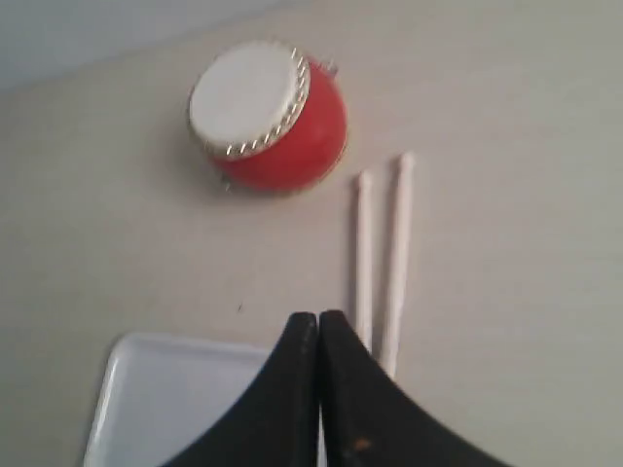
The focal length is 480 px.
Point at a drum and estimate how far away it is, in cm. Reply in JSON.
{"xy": [267, 114], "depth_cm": 38.6}
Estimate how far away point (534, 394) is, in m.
0.32
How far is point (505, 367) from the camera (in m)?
0.34
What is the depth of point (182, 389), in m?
0.45
